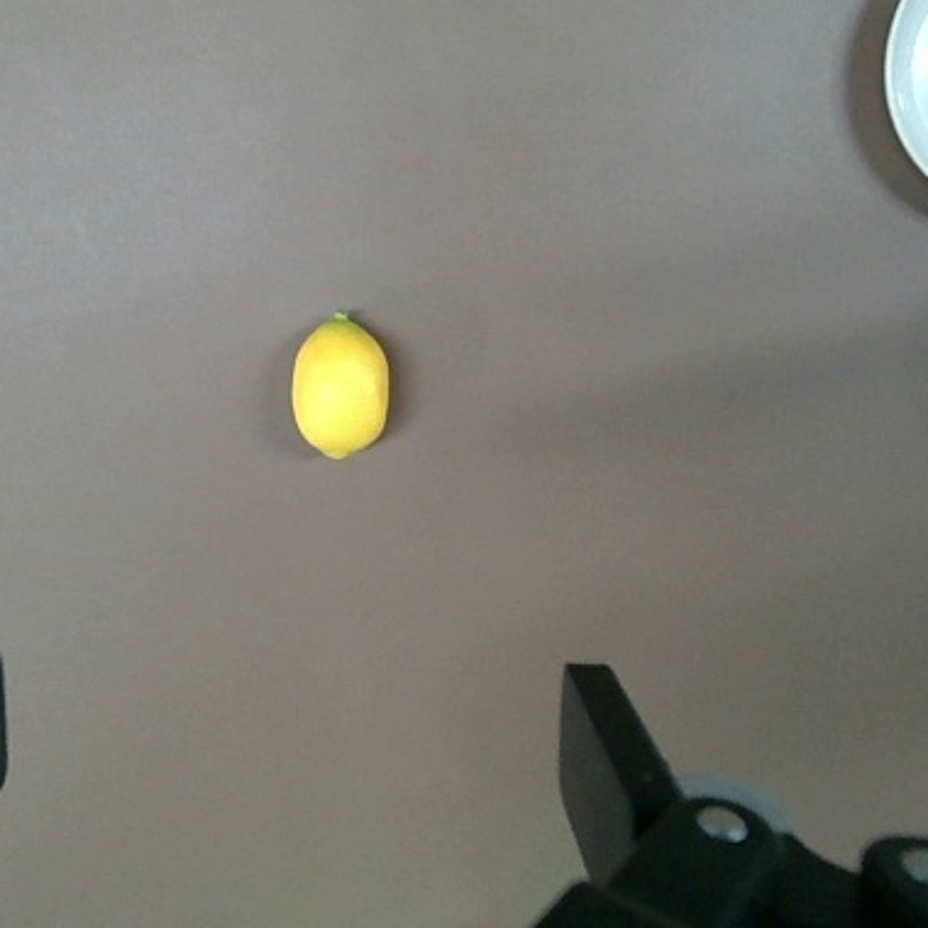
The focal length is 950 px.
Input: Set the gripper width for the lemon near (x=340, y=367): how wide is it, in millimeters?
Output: 58 millimeters.
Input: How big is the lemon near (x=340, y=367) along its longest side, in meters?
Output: 0.091 meters.
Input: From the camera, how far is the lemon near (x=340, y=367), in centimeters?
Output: 58.3 centimeters.
